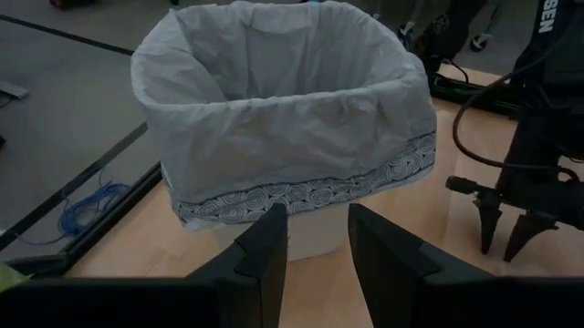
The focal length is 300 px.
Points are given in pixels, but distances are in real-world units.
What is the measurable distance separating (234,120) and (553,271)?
0.501 meters

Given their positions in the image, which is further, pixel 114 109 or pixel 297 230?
pixel 114 109

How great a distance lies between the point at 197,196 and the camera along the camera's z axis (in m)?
0.244

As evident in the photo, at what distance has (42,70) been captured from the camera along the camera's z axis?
7.038 feet

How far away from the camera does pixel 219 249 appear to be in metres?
0.435

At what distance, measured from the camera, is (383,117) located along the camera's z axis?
8.78 inches

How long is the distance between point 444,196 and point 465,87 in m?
0.336

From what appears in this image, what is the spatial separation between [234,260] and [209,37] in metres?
0.311

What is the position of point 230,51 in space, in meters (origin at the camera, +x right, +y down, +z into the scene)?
(-0.072, -0.130, 0.333)

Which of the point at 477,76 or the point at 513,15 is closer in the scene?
the point at 477,76

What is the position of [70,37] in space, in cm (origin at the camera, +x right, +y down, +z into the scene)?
(-191.2, -110.5, 250.5)

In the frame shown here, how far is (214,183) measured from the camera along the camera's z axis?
23.8 cm

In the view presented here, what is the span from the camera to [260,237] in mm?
77

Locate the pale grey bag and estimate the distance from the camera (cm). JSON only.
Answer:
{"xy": [273, 100], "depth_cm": 19.9}

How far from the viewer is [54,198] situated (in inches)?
54.32

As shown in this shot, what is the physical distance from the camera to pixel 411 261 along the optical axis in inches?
2.54
